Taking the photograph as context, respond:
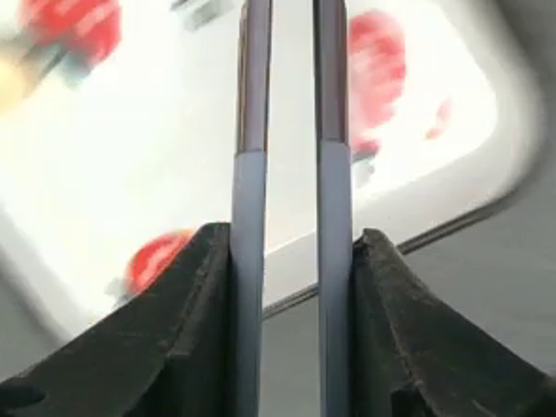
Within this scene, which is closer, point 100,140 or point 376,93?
point 376,93

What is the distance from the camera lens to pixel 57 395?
7.3 centimetres

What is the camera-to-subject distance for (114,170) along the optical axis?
37.8 centimetres

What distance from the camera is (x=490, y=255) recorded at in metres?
0.35

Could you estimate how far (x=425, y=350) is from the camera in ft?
0.29

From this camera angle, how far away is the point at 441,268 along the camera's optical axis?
0.36 meters

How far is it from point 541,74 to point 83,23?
192 mm

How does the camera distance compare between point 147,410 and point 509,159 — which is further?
point 509,159

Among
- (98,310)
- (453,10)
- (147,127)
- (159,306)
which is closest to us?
(159,306)

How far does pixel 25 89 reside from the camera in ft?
1.22

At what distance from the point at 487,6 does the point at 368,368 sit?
231 mm

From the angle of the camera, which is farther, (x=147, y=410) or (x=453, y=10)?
(x=453, y=10)

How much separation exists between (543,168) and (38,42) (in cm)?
22.4

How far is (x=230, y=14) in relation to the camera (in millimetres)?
330

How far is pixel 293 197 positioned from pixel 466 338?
269mm

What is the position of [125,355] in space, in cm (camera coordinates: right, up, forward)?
(-1.6, -1.5, 8.8)

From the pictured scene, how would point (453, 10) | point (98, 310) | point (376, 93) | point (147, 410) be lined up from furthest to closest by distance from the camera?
point (98, 310), point (376, 93), point (453, 10), point (147, 410)

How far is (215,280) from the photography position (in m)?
0.12

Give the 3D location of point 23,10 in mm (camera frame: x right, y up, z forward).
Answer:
(-111, 87, 354)

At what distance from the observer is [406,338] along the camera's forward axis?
9.2 cm

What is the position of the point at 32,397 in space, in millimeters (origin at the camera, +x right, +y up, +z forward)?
(-20, -16, 71)

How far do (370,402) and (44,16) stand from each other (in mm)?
294

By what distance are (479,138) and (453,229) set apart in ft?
0.13
